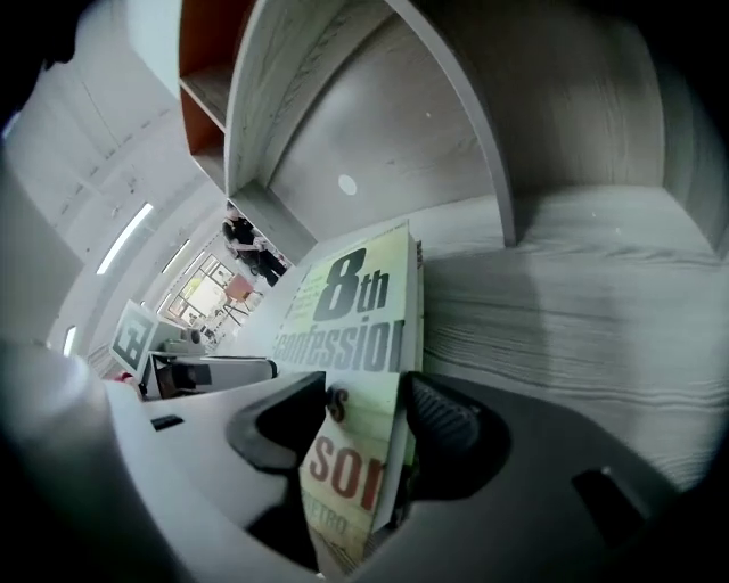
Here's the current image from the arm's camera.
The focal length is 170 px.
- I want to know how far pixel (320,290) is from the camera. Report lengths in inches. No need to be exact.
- I'd say 6 inches.
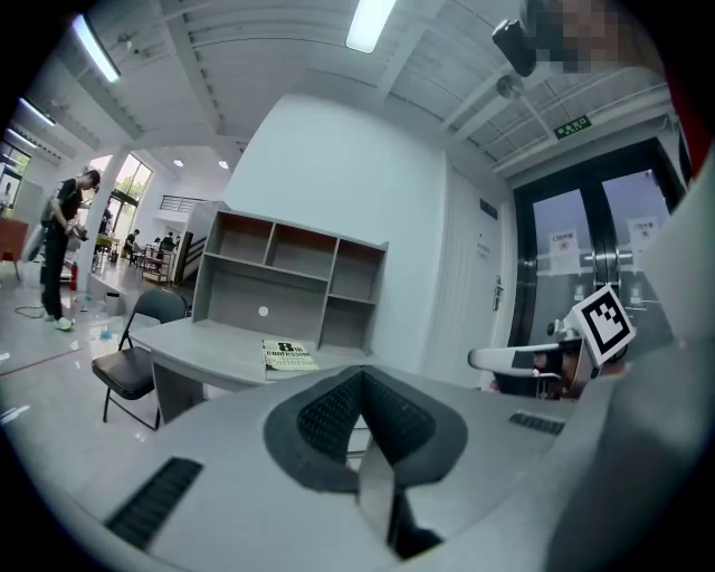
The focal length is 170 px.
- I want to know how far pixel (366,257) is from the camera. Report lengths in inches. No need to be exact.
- I'd say 37 inches.
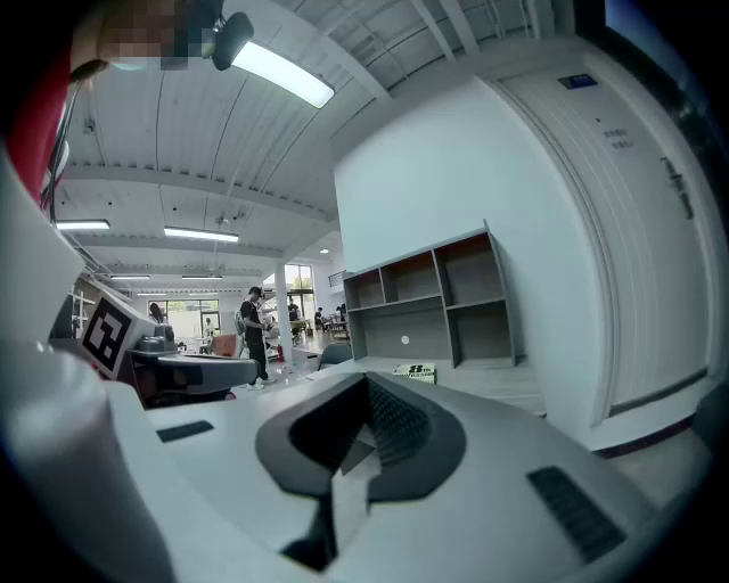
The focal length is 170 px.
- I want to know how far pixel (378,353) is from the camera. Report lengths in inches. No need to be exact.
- I'd say 43 inches.
